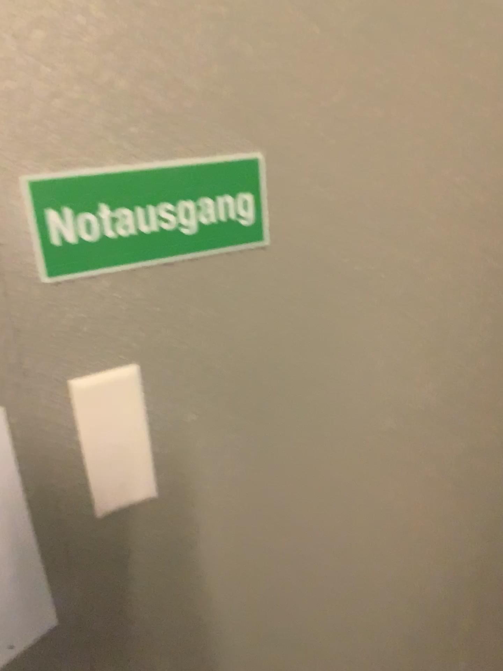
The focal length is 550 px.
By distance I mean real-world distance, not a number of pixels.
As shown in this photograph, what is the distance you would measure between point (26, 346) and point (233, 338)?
275 millimetres

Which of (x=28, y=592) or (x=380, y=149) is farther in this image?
(x=380, y=149)

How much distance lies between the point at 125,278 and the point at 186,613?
553 millimetres

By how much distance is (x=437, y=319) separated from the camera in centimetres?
91

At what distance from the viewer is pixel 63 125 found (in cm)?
61

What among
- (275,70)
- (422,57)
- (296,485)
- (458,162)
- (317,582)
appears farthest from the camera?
(317,582)

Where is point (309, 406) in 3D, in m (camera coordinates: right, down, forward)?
(0.09, 0.12, 0.87)

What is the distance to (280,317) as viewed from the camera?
804 millimetres

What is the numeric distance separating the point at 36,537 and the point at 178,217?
1.46 feet

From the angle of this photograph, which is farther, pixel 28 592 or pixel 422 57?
pixel 422 57

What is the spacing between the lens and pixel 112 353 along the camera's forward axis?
71 cm

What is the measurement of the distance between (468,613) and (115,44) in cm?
121

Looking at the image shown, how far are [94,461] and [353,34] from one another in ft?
2.18

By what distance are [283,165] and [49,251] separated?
12.6 inches

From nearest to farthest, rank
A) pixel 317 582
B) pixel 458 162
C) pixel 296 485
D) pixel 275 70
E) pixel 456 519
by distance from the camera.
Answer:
pixel 275 70, pixel 458 162, pixel 296 485, pixel 317 582, pixel 456 519

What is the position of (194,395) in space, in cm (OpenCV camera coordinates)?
(-8, 10, 78)

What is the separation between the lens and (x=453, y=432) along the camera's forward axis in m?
1.00

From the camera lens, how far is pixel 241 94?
2.27ft

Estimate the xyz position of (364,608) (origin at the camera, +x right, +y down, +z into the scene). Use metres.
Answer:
(0.22, 0.53, 1.05)

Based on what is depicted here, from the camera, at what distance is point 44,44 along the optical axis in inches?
22.8

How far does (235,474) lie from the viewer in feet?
2.80

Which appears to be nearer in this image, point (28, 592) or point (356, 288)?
point (28, 592)

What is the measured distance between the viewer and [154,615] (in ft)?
2.79
